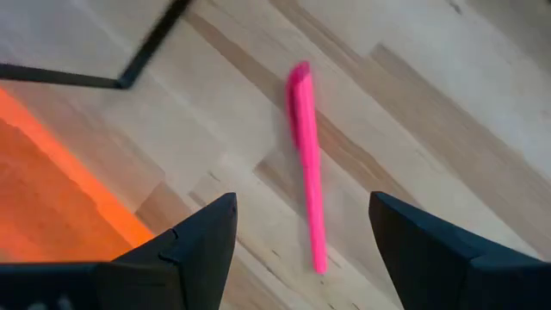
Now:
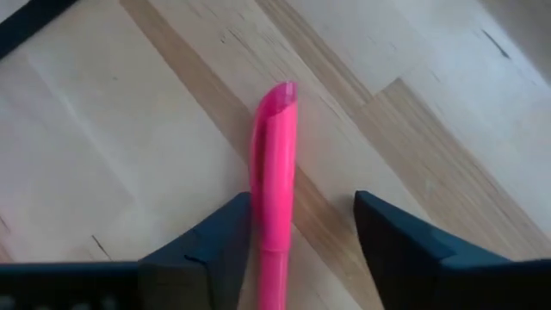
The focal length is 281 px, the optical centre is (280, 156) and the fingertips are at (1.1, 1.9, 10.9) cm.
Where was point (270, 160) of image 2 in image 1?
[300, 112]
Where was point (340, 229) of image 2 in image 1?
[351, 149]
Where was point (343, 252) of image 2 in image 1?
[355, 162]
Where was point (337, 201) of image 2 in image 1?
[347, 132]
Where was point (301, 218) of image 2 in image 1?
[326, 145]
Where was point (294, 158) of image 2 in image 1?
[314, 108]
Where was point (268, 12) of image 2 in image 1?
[286, 15]
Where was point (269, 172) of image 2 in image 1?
[301, 119]
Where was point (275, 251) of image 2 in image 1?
[311, 166]
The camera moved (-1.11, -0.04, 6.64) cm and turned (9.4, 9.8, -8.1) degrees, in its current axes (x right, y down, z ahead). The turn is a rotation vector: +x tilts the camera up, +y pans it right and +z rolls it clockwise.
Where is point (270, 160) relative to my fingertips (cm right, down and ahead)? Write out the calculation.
Match in image 1: (300, 112)
Lens distortion: small
With the camera's turn undone = (300, 112) rotated by (-9.4, -9.8, 8.1) degrees = (255, 158)
Parallax in x = 255 − 270 = -15 px
Pixels from centre = 255 − 280 = -25 px
Depth = (focal length × move right − pixels from centre × move ahead) / parallax = (281 × (-1.11) − (-25) × 6.64) / (-15) = (-311.91 − (-166)) / (-15) = -145.91 / (-15) = 9.7 cm
Right of the camera = (x − centre x) × depth / focal length = (270 − 280) × 9.7 / 281 = -0.3 cm
Down from the camera = (y − centre y) × depth / focal length = (160 − 156) × 9.7 / 281 = 0.1 cm
From the fingertips = (right, down, depth) − fingertips = (-0.3, 0.1, 9.7) − (1.1, 1.9, 10.9) = (-1.4, -1.8, -1.2) cm
Would the fingertips close on that exact spot? no
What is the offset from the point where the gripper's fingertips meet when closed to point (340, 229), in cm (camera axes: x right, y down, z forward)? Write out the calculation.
Match in image 1: (351, 149)
Lens distortion: small
With the camera's turn undone = (351, 149) rotated by (-9.4, -9.8, 8.1) degrees = (299, 201)
Parallax in x = 299 − 340 = -41 px
Pixels from centre = 299 − 280 = 19 px
Depth = (focal length × move right − pixels from centre × move ahead) / parallax = (281 × (-1.11) − 19 × 6.64) / (-41) = (-311.91 − 126.16) / (-41) = -438.07 / (-41) = 10.7 cm
Right of the camera = (x − centre x) × depth / focal length = (340 − 280) × 10.7 / 281 = 2.3 cm
Down from the camera = (y − centre y) × depth / focal length = (229 − 156) × 10.7 / 281 = 2.8 cm
From the fingertips = (right, down, depth) − fingertips = (2.3, 2.8, 10.7) − (1.1, 1.9, 10.9) = (1.2, 0.9, -0.2) cm
Would the fingertips close on that exact spot? yes
